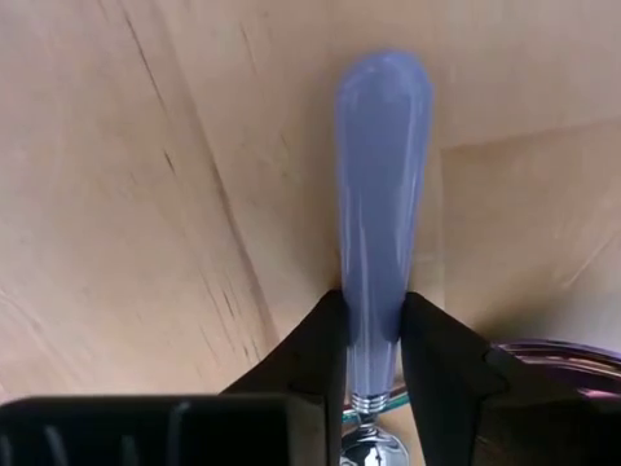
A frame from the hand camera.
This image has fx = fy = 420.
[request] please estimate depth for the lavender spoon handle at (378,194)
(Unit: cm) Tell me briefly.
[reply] Close to 7.7 centimeters.
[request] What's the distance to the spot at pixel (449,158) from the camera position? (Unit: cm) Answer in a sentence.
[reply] The camera is 7.4 centimeters from the spot at pixel (449,158).
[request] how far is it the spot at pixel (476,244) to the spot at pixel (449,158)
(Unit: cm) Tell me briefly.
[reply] roughly 2.1 centimeters
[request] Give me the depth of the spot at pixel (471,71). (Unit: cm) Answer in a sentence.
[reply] I'd estimate 6.6 centimeters.
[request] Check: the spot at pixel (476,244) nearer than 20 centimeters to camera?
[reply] Yes
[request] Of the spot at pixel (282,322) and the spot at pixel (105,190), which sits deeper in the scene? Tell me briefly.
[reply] The spot at pixel (282,322), I'd say.
